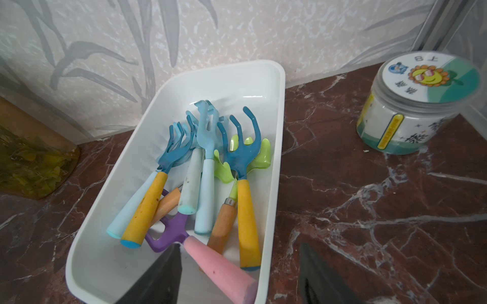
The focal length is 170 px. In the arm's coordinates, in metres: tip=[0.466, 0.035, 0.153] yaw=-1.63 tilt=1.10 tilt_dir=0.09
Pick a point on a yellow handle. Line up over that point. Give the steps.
Yellow handle: pixel (247, 215)
Spot straight below the gripper: (261, 262)
Offset right in the picture ≈ -0.022 m
Offset up in the picture ≈ 0.050 m
Picture right, in the arm's axes = (cos(yaw), sin(yaw)) = (cos(-1.63), sin(-1.63)) = (-0.059, -0.998)
Picture up, in the arm's axes = (-sin(yaw), cos(yaw)) = (0.998, -0.059)
Move = offset right × picture right + offset up × picture up = -0.022 × (-0.059, -0.998) + 0.050 × (0.998, -0.059) = (0.051, 0.019) m
Goal = tip + move = (0.466, 0.035) + (0.051, 0.019) = (0.517, 0.054) m
Distance to move = √(0.051² + 0.019²) = 0.054 m
Already lined up (within 0.02 m)? 0.054 ≥ 0.02, so no
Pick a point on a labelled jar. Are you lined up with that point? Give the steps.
Labelled jar: pixel (418, 105)
Spot straight below the gripper: (261, 262)
Offset right in the picture ≈ 0.171 m
Offset up in the picture ≈ 0.123 m
Picture right, in the arm's axes = (cos(yaw), sin(yaw)) = (cos(-1.63), sin(-1.63)) = (-0.059, -0.998)
Picture up, in the arm's axes = (-sin(yaw), cos(yaw)) = (0.998, -0.059)
Move = offset right × picture right + offset up × picture up = 0.171 × (-0.059, -0.998) + 0.123 × (0.998, -0.059) = (0.113, -0.178) m
Goal = tip + move = (0.466, 0.035) + (0.113, -0.178) = (0.579, -0.143) m
Distance to move = √(0.113² + (-0.178)²) = 0.211 m
Lined up (within 0.02 m)? 0.211 ≥ 0.02, so no
